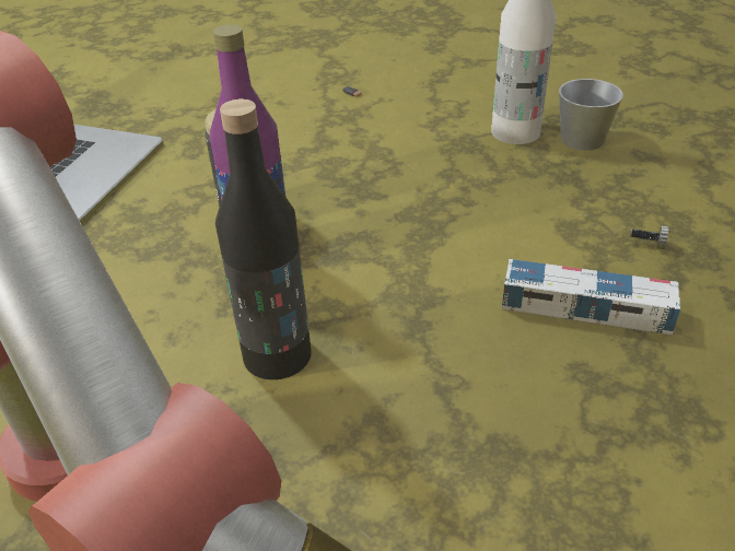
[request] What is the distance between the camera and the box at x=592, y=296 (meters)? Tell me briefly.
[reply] 0.818 metres from the camera.
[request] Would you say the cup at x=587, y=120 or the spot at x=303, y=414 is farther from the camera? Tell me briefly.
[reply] Looks like the cup at x=587, y=120.
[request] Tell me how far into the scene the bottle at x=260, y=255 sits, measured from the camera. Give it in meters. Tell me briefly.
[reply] Around 0.682 metres.
